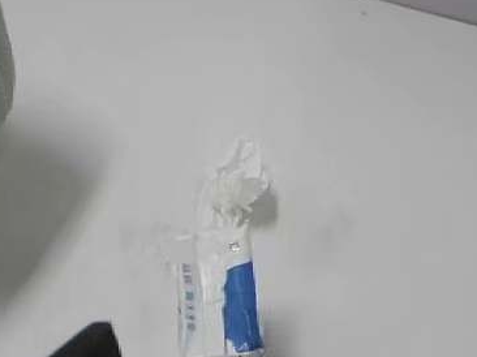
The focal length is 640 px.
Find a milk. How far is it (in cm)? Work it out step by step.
Position in the image: (219, 334)
Opposite edges: (178, 281), (256, 283)
Apparent span = sqrt((256 - 178)^2 + (283 - 281)^2) = 78 px
Physical span: about 3.4 cm
Distance from the camera = focal length * physical span / apparent span = 640 * 3.4 / 78 = 27.9 cm
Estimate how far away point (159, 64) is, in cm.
46.8
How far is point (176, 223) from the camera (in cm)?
40.4
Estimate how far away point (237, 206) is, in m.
0.394
